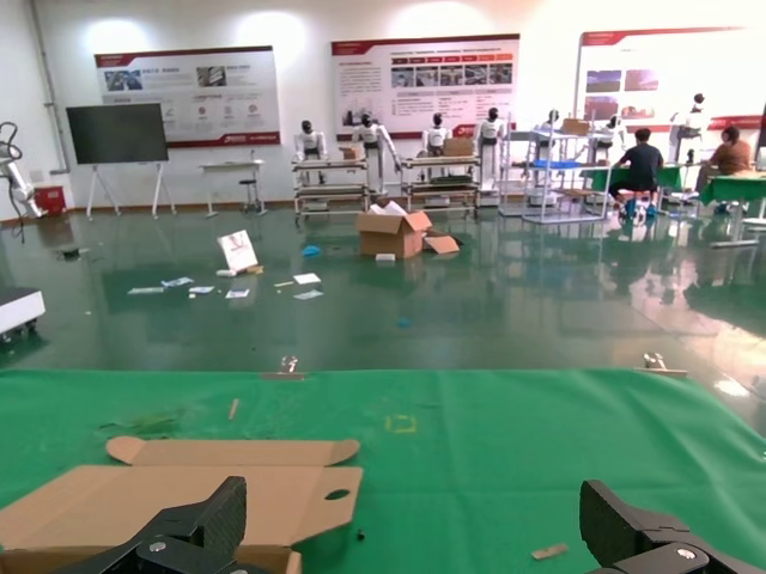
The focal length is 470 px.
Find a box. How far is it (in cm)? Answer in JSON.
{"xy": [384, 232], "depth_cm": 424.5}
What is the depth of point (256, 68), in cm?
607.7
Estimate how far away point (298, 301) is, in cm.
354.8
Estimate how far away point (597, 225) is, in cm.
590.4
